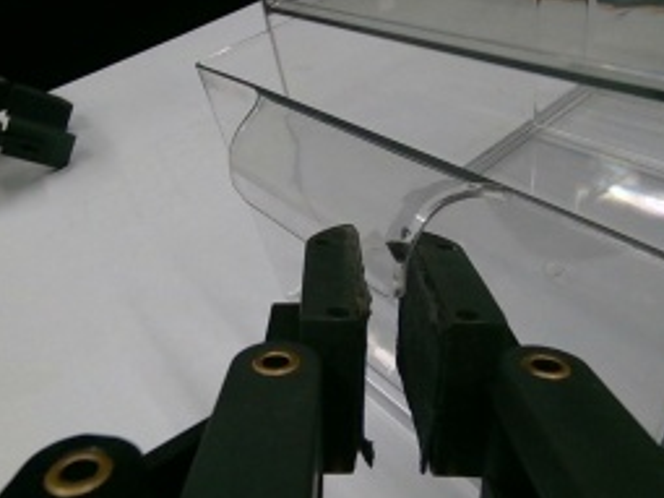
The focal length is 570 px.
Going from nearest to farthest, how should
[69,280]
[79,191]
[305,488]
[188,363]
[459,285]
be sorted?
[305,488] → [459,285] → [188,363] → [69,280] → [79,191]

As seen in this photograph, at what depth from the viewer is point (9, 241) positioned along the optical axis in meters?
0.319

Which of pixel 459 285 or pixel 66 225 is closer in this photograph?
pixel 459 285

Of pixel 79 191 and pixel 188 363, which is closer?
pixel 188 363

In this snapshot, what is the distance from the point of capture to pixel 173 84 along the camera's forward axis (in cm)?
45.6

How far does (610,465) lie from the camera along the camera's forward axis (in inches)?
2.18

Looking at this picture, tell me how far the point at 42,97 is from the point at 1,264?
15.3 cm

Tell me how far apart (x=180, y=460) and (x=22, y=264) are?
0.904ft

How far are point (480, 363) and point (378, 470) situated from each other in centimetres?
11.2

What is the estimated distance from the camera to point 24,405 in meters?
0.223

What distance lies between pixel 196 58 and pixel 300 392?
0.476 metres

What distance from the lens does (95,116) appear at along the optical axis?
438 millimetres

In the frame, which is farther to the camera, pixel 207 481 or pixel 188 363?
pixel 188 363

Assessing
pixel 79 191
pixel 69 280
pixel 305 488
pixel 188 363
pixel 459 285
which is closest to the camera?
pixel 305 488

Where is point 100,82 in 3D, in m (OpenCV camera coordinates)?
(-0.203, -0.146, 0.497)

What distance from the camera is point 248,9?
0.577 m

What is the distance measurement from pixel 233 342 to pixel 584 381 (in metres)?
0.177

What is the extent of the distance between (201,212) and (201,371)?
109 millimetres

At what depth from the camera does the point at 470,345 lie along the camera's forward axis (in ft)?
0.252

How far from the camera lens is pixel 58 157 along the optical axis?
1.196ft

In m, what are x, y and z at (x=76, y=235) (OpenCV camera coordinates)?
(-0.140, -0.007, 0.309)

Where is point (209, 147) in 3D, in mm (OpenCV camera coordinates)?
(-77, -64, 358)

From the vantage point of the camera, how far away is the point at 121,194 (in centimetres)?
33.4
